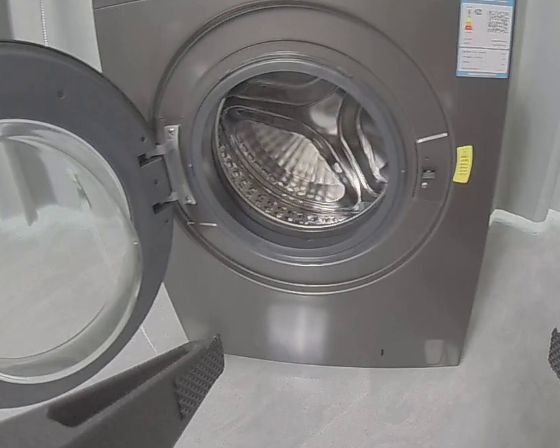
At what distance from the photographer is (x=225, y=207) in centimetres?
59.3

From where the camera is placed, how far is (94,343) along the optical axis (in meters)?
0.463

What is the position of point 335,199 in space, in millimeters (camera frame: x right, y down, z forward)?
(124, -56, 791)

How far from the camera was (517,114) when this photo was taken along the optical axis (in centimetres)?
88.8

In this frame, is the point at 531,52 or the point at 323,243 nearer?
the point at 323,243

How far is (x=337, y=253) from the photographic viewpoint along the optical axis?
22.12 inches

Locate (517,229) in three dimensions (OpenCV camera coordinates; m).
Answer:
(0.804, 0.043, 1.022)

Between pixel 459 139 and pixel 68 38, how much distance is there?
1.292 m

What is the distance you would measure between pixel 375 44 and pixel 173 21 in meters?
0.275

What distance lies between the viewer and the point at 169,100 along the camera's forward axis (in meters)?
0.508

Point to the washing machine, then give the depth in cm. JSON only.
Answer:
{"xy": [327, 121], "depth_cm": 70.8}

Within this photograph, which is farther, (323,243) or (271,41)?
(323,243)

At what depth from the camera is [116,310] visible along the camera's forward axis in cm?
48.0

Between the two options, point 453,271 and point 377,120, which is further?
point 453,271

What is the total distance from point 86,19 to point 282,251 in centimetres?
106.3

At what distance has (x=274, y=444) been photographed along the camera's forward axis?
0.626 m

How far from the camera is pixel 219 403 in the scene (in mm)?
720

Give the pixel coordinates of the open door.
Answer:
(4, 216)

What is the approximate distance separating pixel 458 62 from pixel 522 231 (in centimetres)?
92.1
